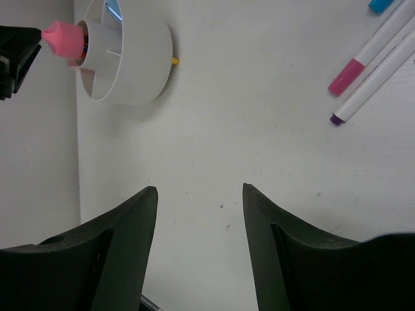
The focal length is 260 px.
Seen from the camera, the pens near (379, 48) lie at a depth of twenty centimetres.
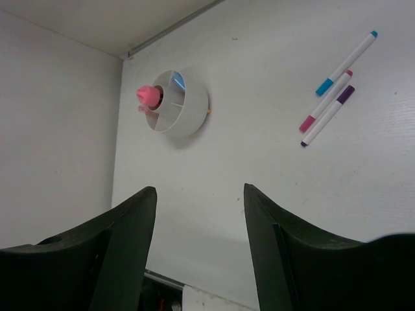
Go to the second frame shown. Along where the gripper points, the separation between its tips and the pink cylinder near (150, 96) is thirty-seven centimetres.
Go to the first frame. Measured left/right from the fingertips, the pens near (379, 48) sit fourteen centimetres right.
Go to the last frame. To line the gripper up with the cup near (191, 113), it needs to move three centimetres left.
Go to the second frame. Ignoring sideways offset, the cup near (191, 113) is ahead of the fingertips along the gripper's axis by thirty-six centimetres.
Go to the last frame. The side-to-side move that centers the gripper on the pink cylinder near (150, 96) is twelve centimetres left.
